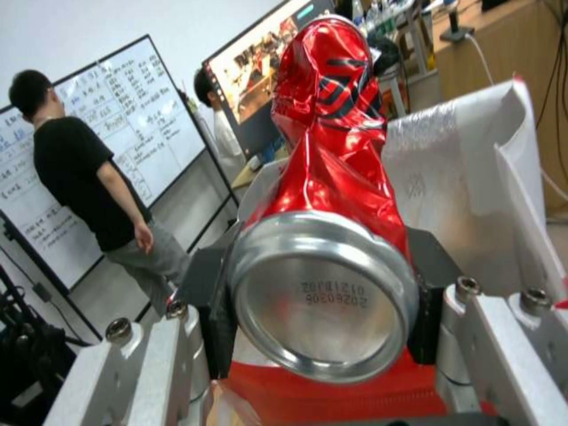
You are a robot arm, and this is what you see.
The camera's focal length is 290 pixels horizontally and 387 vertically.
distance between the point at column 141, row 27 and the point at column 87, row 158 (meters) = 1.4
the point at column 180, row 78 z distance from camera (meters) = 2.7
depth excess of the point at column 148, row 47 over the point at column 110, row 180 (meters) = 0.9
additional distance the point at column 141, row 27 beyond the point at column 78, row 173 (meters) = 0.9
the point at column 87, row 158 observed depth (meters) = 1.5
